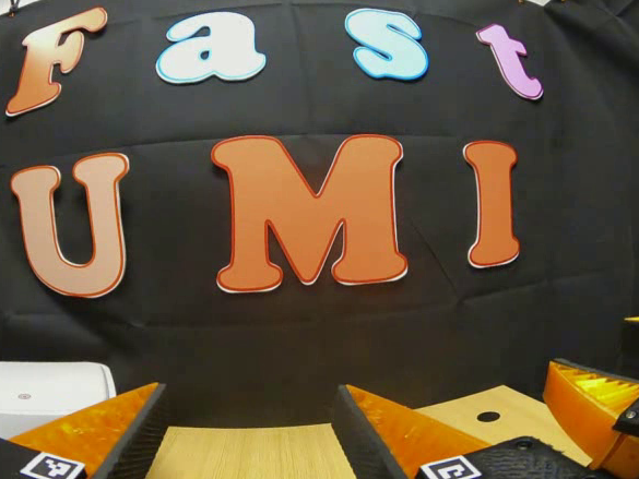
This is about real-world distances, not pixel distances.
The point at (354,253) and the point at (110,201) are 0.496 m apart.
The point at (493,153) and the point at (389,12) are 0.468 m apart.
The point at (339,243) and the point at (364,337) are 0.232 m apart.
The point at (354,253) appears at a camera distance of 0.680 m.
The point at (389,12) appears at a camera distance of 0.703 m.
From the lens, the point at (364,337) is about 0.708 m away.
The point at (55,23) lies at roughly 0.592 m from the camera.
